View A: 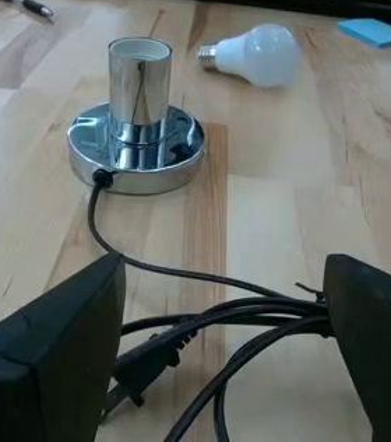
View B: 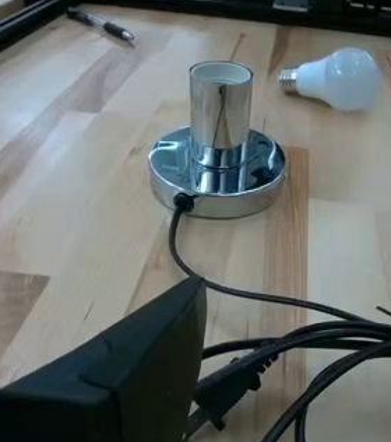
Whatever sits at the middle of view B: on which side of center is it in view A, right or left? left
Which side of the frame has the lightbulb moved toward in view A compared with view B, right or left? left
